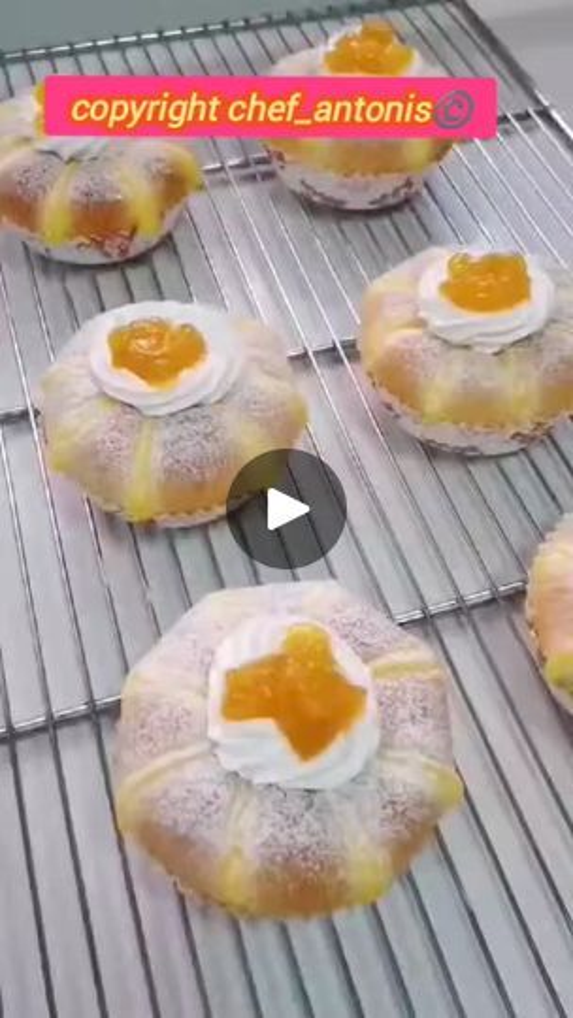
> Is the width of the whipped cream dollop at x=266, y=736 above 4 cm? Return a boolean.
True
> Is the width of the round pastry at x=285, y=751 above 20 cm? Return a boolean.
False
> Is the width of the orange jam topping at x=296, y=692 above 1.8 cm? Return a boolean.
True
